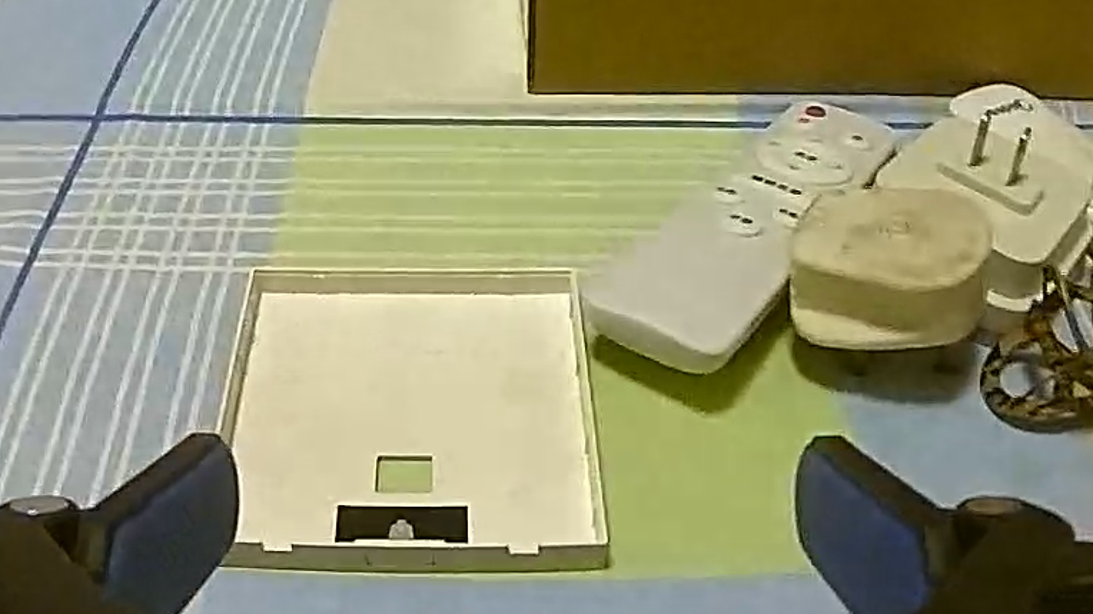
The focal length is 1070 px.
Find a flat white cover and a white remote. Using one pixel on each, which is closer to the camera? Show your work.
Flat white cover: pixel (418, 415), depth: about 25.0 cm
White remote: pixel (733, 236), depth: about 28.0 cm
Depths: 25.0 < 28.0
Closer to the camera: flat white cover
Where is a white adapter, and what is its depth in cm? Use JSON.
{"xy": [997, 179], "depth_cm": 28.3}
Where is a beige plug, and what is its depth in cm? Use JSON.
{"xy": [890, 272], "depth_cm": 24.0}
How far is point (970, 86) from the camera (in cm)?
36.7
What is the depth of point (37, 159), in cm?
32.7
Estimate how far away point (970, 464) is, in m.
0.24
